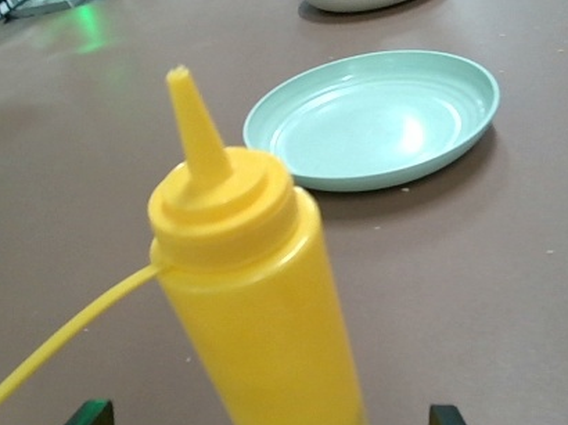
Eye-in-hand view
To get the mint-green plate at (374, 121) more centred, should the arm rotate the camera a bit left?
no
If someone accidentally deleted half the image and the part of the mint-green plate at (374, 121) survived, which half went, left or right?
left
